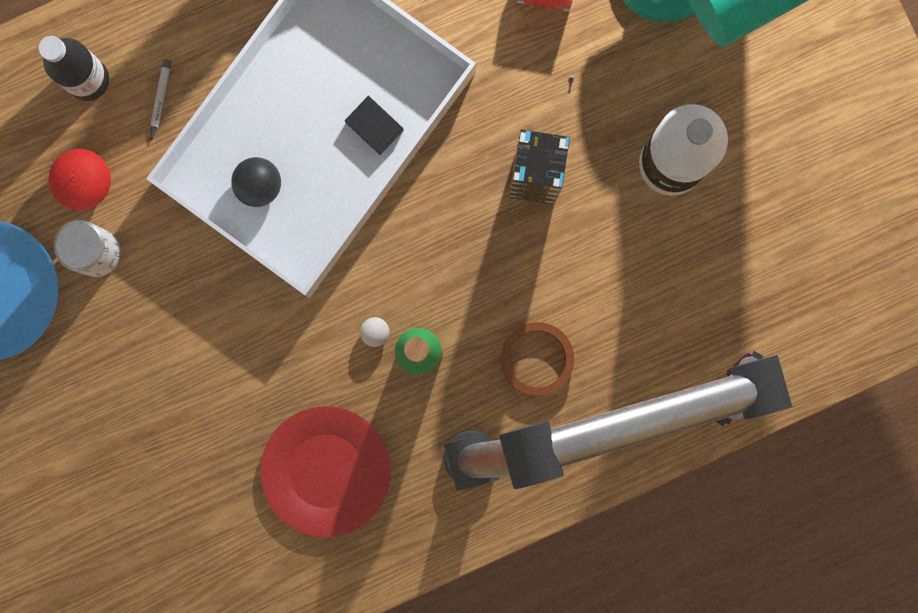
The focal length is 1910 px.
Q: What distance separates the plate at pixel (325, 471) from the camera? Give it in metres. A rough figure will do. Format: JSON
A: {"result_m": 2.6}
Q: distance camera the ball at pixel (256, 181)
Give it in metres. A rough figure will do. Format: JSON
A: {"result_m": 2.5}
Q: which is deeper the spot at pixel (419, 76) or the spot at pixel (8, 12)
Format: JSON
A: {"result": "spot at pixel (8, 12)"}
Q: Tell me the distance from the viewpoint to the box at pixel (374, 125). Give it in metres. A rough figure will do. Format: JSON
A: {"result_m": 2.6}
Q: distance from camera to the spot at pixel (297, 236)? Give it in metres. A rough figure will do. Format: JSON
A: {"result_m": 2.6}
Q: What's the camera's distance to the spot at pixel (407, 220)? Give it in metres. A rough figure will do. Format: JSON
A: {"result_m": 2.6}
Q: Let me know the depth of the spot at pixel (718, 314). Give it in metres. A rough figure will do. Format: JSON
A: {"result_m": 2.6}
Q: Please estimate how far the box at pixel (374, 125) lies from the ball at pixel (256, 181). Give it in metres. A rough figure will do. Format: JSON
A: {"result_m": 0.2}
